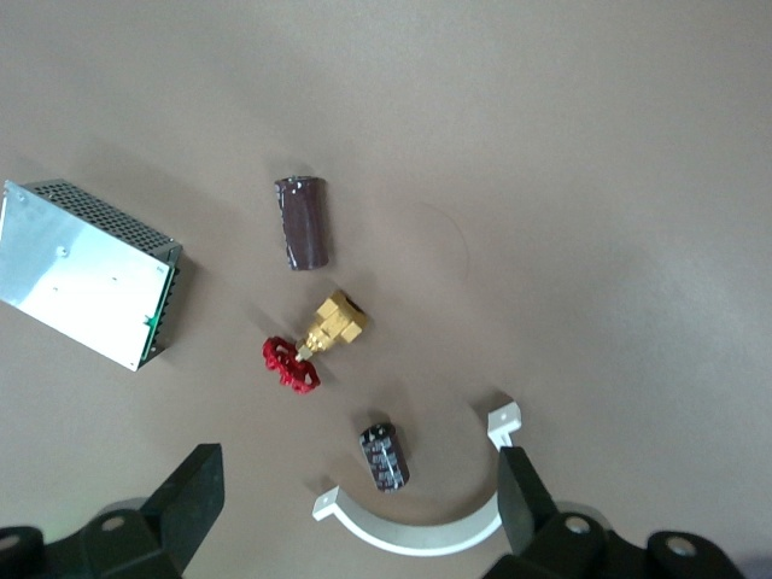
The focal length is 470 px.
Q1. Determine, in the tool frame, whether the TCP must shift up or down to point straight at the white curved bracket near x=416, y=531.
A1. To aim directly at the white curved bracket near x=416, y=531, the end effector must shift, in its own frame, down.

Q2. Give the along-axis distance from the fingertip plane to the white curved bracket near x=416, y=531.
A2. 23.6 cm along the approach axis.

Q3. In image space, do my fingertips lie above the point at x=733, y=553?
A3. Yep.

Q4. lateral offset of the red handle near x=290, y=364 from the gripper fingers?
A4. Looks like 6.2 cm left.

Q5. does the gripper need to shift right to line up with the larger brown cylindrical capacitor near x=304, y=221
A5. Nope

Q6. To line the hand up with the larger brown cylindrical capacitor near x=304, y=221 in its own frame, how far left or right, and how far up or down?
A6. Move the gripper 4.7 cm left and 9.8 cm up.

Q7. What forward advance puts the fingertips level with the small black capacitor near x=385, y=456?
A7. The small black capacitor near x=385, y=456: 19.4 cm.

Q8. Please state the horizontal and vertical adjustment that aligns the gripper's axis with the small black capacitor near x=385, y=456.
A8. The in-plane displacement from the gripper axis to the small black capacitor near x=385, y=456 amounts to 0.6 cm right and 8.2 cm down.

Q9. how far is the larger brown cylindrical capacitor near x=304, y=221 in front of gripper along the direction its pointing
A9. Around 15.8 cm to go.

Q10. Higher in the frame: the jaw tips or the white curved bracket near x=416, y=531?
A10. In the frame, the jaw tips appear higher than the white curved bracket near x=416, y=531.

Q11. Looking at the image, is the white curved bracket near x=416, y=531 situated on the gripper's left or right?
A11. Right for the white curved bracket near x=416, y=531.

